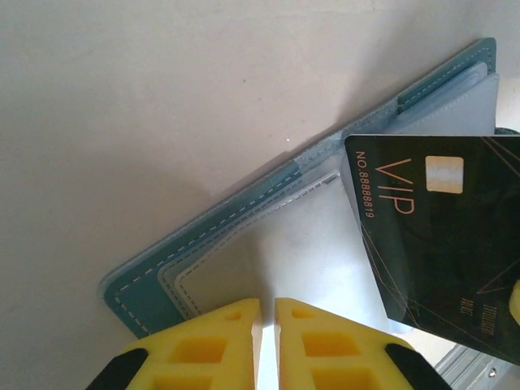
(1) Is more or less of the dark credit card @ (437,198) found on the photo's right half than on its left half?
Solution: more
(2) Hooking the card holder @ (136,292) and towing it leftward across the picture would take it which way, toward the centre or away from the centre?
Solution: away from the centre
